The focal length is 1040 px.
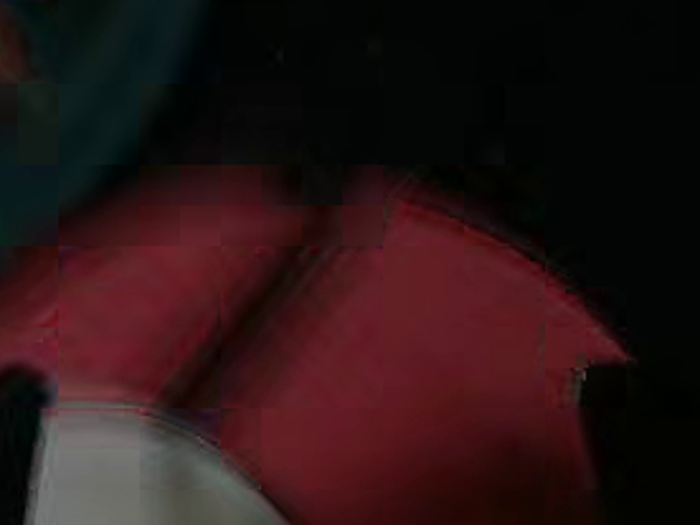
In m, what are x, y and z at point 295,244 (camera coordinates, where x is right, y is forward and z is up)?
(-0.013, 0.244, 0.005)

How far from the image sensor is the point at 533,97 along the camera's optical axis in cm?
25.1

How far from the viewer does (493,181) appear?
0.24 m

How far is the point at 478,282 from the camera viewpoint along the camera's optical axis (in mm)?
220

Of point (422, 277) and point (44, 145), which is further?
point (44, 145)

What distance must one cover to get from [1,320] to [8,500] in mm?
183

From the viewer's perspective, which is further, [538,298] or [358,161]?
[358,161]

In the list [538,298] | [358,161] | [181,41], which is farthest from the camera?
[181,41]

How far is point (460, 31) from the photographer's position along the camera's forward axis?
0.892 ft

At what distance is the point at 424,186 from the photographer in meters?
0.25

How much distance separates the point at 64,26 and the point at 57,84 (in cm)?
1.8

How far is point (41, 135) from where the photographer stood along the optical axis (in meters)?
0.31

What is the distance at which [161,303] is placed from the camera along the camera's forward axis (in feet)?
0.81

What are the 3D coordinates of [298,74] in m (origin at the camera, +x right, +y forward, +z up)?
(-0.015, 0.287, 0.053)

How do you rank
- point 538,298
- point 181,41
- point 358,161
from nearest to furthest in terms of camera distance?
1. point 538,298
2. point 358,161
3. point 181,41

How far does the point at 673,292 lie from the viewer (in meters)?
0.21

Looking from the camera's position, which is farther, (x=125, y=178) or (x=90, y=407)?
(x=125, y=178)

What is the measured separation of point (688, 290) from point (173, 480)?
0.11 m

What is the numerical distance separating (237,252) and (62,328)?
49 millimetres

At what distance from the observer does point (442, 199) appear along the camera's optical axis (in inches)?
9.58

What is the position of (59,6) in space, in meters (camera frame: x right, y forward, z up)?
(-0.090, 0.307, 0.080)

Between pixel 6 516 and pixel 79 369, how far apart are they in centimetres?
16.5

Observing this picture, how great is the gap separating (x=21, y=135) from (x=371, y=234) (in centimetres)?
13.2
